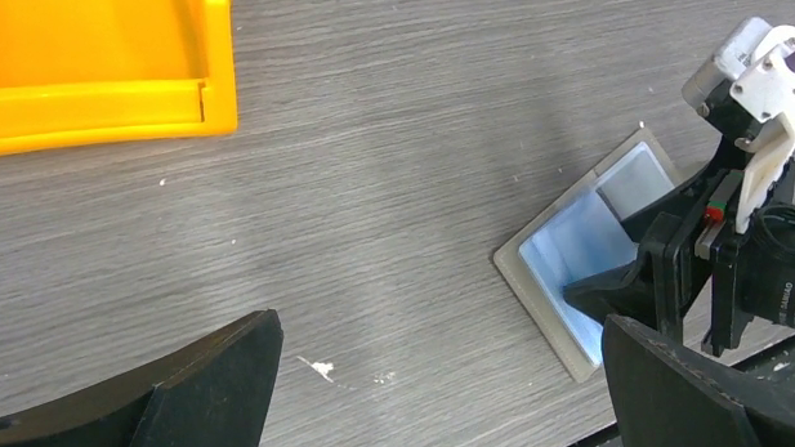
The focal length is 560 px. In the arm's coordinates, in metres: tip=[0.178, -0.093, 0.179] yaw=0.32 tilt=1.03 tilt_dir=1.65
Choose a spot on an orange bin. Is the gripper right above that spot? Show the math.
Orange bin: at (68, 43)
Going straight down, the gripper lands at: (329, 320)
Error right in the picture ~ -0.131 m
Error up in the picture ~ 0.134 m
Picture right, in the arm's axes = (cos(yaw), sin(yaw)) = (cos(0.32), sin(0.32)) = (0.949, 0.315)
Picture up, in the arm's axes = (-sin(yaw), cos(yaw)) = (-0.315, 0.949)
Move = error right * picture right + error up * picture up = -0.131 * (0.949, 0.315) + 0.134 * (-0.315, 0.949) = (-0.167, 0.086) m
Goal = tip + move = (0.178, -0.093) + (-0.167, 0.086) = (0.011, -0.007) m
Distance to move = sqrt((-0.167)**2 + 0.086**2) = 0.188 m
Lined up (within 0.02 m)? 0.188 >= 0.02, so no
